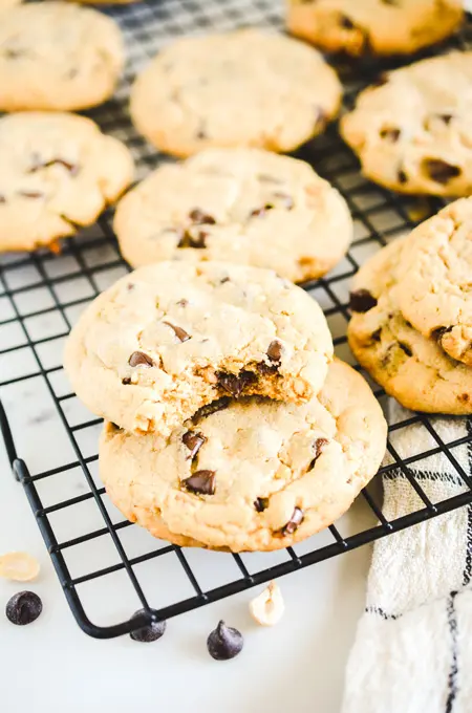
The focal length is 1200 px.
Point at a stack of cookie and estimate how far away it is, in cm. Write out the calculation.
Pixel: (222, 406)
Opposite edges: (97, 299), (342, 510)
Size in the image = √((342 − 97)² + (510 − 299)²) = 323 px
Actual size ≈ 9.5 cm
Depth = focal length × actual size / size in the image = 1200 × 9.5 / 323 = 35.3 cm
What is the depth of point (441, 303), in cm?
36.3
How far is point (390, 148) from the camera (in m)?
0.44
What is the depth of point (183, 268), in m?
0.38
